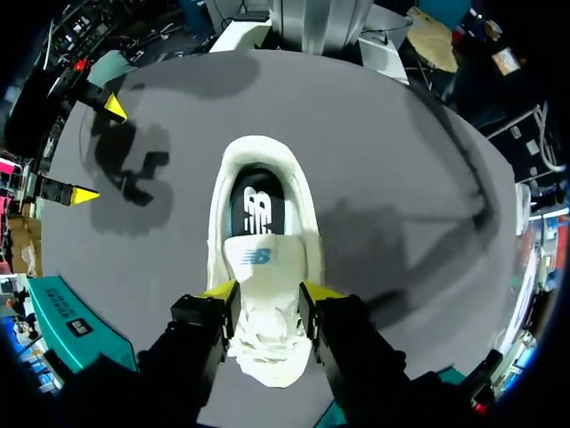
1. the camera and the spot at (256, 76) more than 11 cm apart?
Yes.
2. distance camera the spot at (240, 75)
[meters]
~0.259 m.
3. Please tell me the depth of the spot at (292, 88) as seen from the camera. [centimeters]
~25.3 cm.
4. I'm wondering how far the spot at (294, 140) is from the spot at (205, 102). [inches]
~6.5 in.
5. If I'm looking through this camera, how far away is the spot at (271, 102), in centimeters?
~25.1 cm.
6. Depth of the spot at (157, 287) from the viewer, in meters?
~0.229 m.
